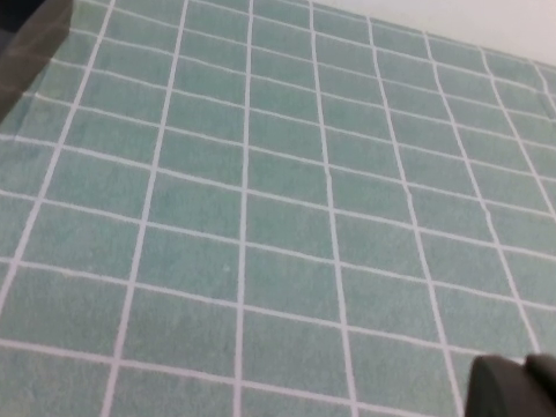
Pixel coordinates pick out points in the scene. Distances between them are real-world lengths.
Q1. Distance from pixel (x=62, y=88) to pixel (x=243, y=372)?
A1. ~197 millimeters

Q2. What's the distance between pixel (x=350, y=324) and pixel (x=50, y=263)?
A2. Estimated: 131 millimeters.

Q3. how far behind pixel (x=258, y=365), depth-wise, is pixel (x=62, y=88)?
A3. Depth difference is 101 millimeters.

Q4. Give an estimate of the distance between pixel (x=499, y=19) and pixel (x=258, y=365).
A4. Approximately 411 millimeters.

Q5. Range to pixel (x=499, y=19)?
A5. About 577 millimeters from the camera.

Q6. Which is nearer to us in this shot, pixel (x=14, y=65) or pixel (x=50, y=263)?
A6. Pixel (x=50, y=263), by the look of it.

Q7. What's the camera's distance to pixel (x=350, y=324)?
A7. Depth: 310 millimeters.

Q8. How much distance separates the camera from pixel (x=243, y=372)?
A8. I'd estimate 273 millimeters.

